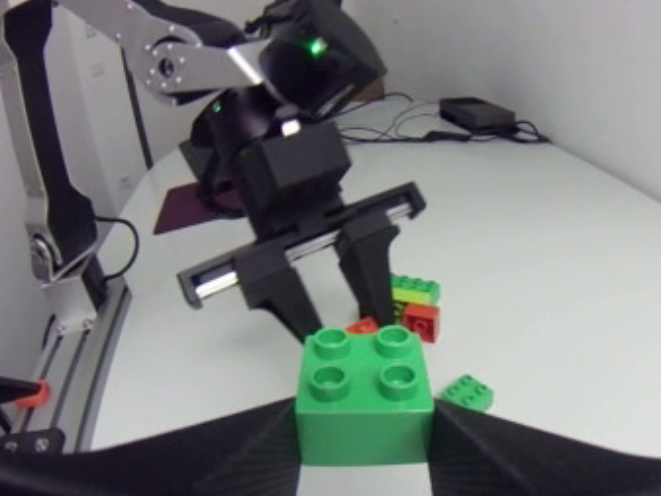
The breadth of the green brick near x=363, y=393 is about 3 cm.
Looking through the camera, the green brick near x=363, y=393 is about 10 cm away.
